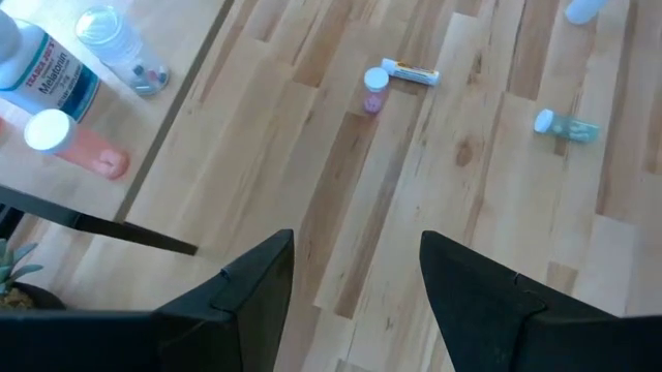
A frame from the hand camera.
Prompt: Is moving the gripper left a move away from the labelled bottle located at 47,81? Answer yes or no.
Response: no

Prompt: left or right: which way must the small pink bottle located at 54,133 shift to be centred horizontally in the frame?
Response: right

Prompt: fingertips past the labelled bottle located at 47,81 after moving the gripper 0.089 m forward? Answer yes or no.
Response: no

